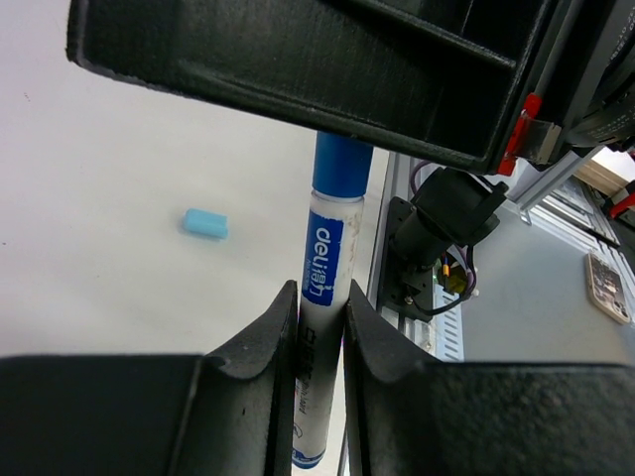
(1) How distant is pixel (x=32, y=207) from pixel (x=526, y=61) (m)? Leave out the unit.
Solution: 0.388
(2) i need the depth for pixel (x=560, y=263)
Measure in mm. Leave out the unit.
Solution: 691
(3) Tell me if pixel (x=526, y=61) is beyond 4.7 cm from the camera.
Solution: Yes.
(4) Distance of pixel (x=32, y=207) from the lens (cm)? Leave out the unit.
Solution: 33.3
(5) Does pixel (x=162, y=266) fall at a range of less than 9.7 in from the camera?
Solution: No.
